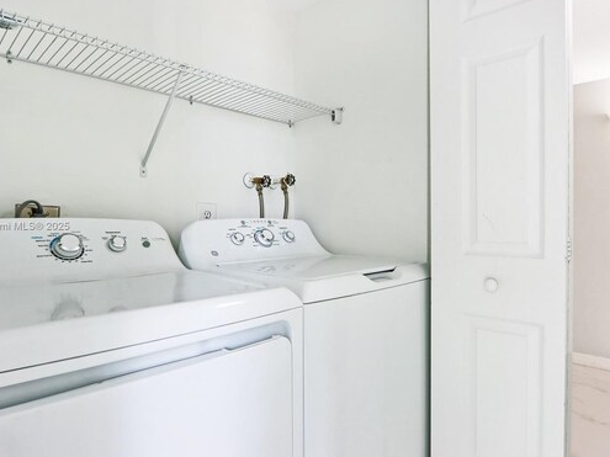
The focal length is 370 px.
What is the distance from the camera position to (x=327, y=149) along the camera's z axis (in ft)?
6.24

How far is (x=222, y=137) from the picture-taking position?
178 centimetres

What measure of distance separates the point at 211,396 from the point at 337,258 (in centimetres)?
100

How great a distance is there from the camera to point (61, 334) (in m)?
0.60

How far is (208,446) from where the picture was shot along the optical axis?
0.75 m

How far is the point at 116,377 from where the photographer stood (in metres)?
0.68

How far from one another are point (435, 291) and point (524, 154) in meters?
0.55

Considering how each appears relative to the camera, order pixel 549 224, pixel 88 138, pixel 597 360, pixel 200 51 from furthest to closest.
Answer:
pixel 597 360 > pixel 200 51 > pixel 88 138 > pixel 549 224

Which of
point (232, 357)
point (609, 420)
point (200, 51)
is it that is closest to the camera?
point (232, 357)

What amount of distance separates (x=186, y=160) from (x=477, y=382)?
56.6 inches

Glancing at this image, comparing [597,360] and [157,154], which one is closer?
[157,154]

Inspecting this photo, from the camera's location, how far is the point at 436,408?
53.5 inches

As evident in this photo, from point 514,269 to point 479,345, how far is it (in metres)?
0.29

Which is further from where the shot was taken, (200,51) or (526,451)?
(200,51)

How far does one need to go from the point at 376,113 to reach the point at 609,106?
9.44 feet

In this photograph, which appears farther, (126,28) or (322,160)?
(322,160)

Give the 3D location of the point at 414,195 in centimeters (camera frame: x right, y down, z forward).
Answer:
(46, -14, 156)

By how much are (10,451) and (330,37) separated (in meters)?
1.97

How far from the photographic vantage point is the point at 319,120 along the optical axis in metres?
1.94

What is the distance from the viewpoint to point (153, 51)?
1537mm

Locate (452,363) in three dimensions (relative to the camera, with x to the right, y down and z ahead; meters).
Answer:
(0.53, 0.48, 1.32)

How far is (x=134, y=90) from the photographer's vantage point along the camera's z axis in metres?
1.49

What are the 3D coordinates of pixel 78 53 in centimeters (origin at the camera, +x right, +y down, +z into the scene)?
(-79, -61, 130)
